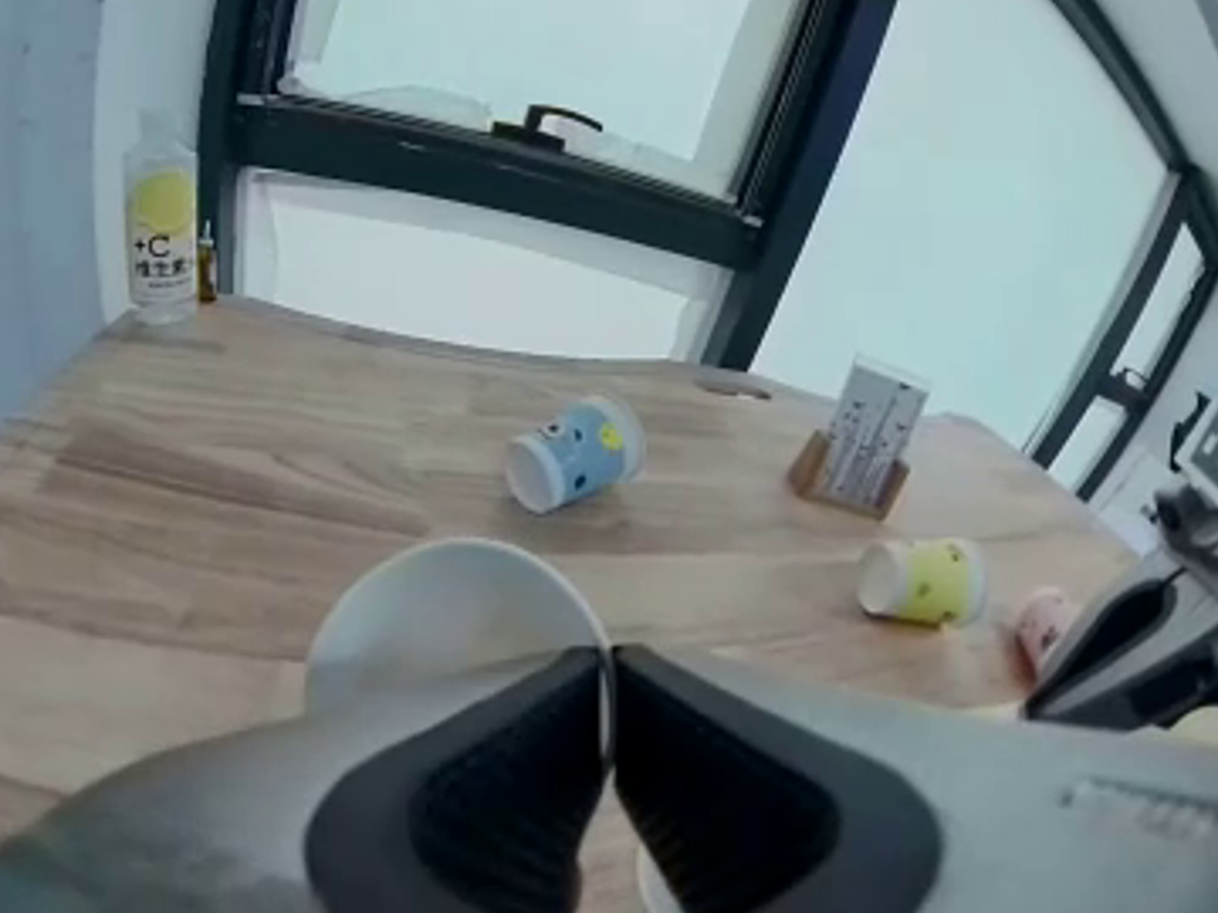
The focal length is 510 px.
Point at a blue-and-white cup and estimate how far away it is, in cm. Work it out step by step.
Location: (587, 451)
Opposite edges: (513, 485), (637, 423)
Size in pixels = sqrt((637 - 513)^2 + (485 - 423)^2) = 139 px
Real size: about 9.9 cm
Depth = focal length * real size / size in pixels = 510 * 9.9 / 139 = 36.3 cm
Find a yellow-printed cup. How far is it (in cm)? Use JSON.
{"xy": [932, 583], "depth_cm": 31.5}
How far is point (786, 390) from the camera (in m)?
0.707
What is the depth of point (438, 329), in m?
0.881
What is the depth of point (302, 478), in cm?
31.1
